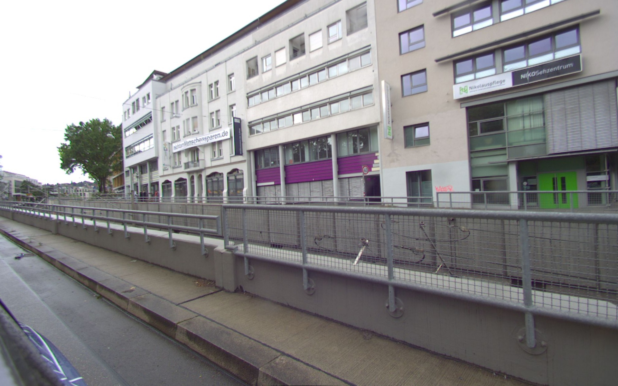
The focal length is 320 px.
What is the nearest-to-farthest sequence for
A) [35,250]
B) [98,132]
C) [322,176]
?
[35,250] < [322,176] < [98,132]

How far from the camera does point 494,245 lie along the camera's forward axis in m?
9.29

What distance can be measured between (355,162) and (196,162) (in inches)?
937

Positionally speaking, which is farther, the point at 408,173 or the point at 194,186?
the point at 194,186

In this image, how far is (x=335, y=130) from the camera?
26933mm

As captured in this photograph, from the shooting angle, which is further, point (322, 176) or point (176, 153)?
point (176, 153)

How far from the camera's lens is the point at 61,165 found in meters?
66.0

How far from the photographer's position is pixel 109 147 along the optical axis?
229 ft

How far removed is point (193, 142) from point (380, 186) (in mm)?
24249

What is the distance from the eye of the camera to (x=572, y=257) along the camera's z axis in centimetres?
815

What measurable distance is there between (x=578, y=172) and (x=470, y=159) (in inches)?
220

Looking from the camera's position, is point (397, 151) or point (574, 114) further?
point (397, 151)

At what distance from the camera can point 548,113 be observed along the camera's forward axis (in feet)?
59.6

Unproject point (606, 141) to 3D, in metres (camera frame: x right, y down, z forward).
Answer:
(15.56, -2.53, 16.50)

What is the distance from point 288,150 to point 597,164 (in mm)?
23184

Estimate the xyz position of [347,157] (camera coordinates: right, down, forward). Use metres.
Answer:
(3.66, -2.80, 27.20)

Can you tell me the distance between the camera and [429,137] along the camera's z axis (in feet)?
72.1

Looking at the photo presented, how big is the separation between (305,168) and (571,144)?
19.3m

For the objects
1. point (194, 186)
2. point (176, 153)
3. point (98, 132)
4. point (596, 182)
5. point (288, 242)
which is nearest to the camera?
point (288, 242)

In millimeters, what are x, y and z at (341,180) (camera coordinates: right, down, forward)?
(3252, -987, 27649)

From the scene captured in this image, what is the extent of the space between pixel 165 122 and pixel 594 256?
48531 millimetres

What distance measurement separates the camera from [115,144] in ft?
231

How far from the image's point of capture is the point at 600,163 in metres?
17.8
